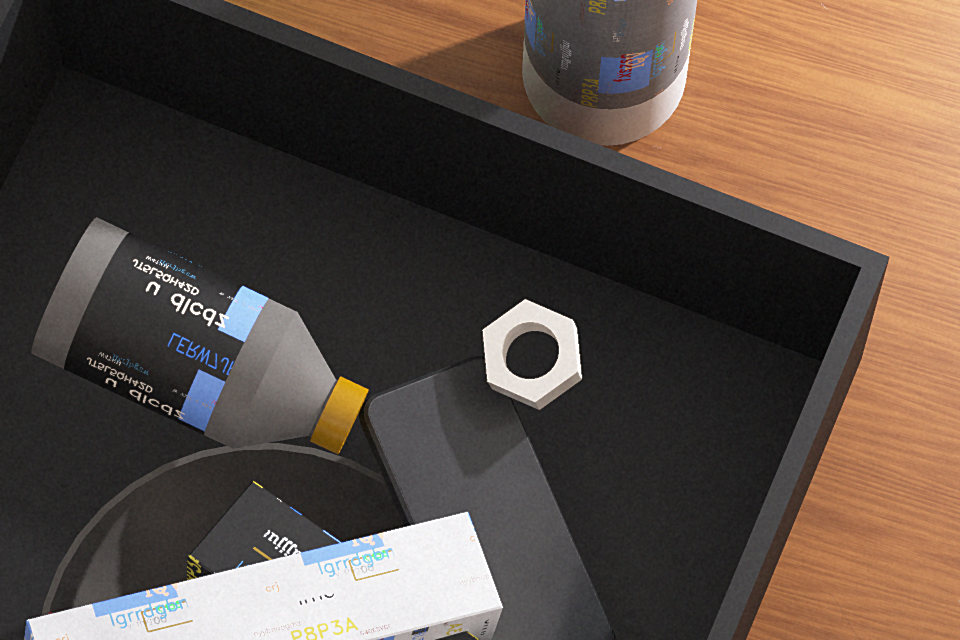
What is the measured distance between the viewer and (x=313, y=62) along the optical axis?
1726mm

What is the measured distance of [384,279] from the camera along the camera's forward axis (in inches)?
71.19

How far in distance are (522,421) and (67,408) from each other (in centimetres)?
20.3

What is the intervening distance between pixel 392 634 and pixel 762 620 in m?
0.212

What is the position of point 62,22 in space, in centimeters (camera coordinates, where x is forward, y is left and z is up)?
(180.0, 18.8, 13.4)

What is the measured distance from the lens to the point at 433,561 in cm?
163.2

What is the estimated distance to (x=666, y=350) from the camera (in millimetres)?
1797

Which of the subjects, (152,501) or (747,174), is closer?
(152,501)

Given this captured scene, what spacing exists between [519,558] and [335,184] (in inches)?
8.93

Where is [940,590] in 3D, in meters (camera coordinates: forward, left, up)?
(1.760, -0.203, -0.119)

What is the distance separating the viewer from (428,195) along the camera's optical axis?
180.8 cm

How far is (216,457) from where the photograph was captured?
5.625ft

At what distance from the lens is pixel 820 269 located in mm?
1705

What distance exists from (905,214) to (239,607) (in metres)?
0.398

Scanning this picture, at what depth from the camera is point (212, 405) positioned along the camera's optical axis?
64.79 inches
